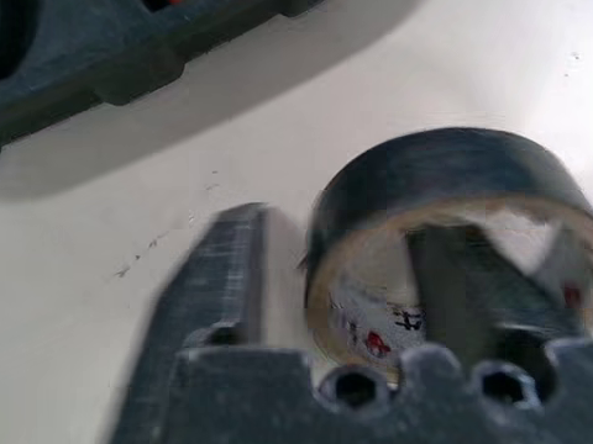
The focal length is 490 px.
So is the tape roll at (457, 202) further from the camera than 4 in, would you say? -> No.
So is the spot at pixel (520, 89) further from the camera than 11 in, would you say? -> No.
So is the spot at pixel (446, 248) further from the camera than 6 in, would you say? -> No.
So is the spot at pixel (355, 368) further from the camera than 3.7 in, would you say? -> No.
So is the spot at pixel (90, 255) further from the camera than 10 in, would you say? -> No.
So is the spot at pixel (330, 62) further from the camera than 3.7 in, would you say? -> Yes.
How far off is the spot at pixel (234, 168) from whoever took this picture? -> I'd estimate 4.9 in.
